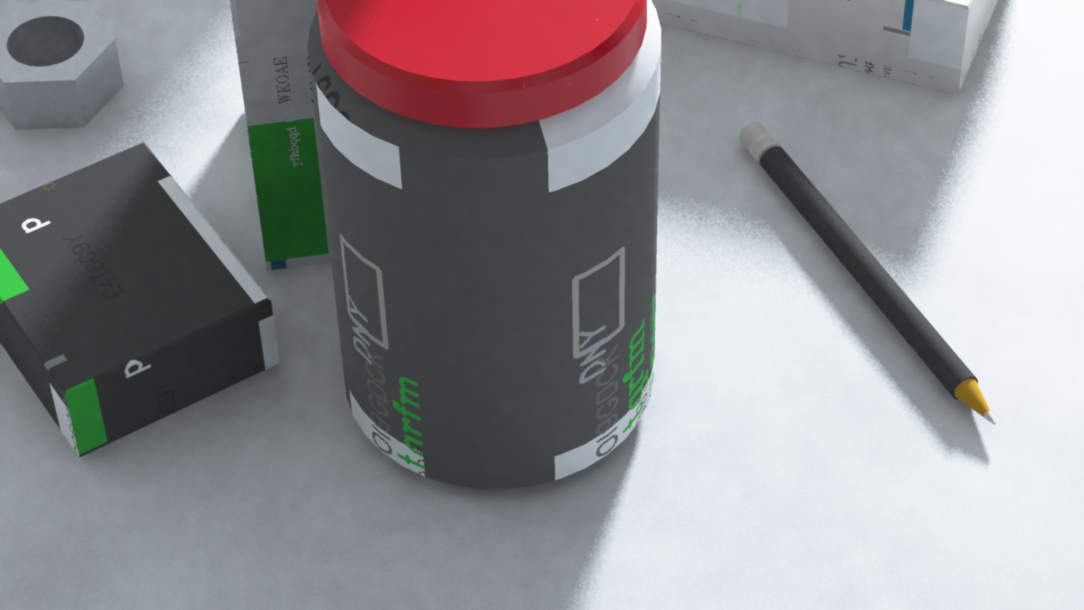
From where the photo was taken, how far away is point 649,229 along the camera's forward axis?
679 millimetres

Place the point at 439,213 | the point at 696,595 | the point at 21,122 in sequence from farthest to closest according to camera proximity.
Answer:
1. the point at 21,122
2. the point at 696,595
3. the point at 439,213

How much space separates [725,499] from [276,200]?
0.524 feet

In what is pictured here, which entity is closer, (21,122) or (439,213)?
(439,213)

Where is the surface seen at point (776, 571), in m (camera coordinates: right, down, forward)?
(0.063, 0.072, 0.697)

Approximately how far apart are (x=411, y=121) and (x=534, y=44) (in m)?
0.04

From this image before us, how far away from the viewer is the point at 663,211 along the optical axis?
2.602 feet

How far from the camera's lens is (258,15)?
0.71 m

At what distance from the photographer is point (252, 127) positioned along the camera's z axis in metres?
0.73

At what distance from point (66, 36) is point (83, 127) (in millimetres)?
33

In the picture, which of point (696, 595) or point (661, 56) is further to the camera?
point (661, 56)

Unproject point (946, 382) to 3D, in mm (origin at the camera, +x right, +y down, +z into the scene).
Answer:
(115, 22, 735)

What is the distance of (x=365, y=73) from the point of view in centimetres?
61.9

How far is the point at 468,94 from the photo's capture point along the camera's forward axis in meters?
0.61

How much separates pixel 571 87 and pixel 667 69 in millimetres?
225

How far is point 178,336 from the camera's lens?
72.2 cm

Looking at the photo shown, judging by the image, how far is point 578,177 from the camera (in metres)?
0.63

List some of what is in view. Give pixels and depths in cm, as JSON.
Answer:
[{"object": "nut", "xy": [72, 73], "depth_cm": 81.1}]
